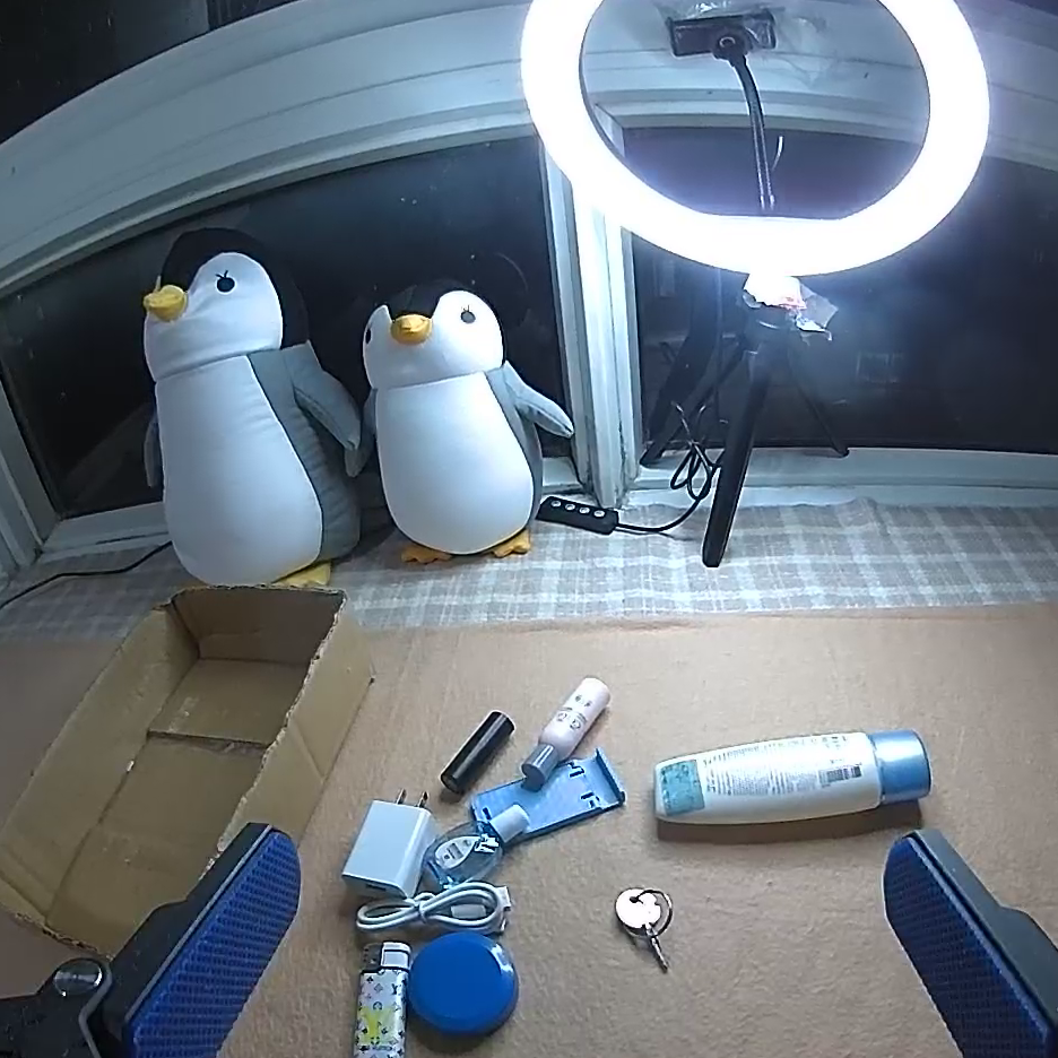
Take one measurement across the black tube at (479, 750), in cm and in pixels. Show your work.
Physical size ≈ 5.9 cm
Opposite edges: (443, 796), (507, 716)
Size in pixels = √((507 − 443)² + (796 − 716)²) = 102 px
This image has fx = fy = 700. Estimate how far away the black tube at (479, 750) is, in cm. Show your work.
Distance from the camera = focal length × physical size ÷ size in pixels = 700 × 5.9 ÷ 102 = 40.5 cm
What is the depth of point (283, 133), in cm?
37.7
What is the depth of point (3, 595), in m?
0.599
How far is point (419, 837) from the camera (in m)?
0.333
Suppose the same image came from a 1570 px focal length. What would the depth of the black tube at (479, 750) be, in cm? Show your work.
Distance from the camera = focal length × physical size ÷ size in pixels = 1570 × 5.9 ÷ 102 = 90.8 cm
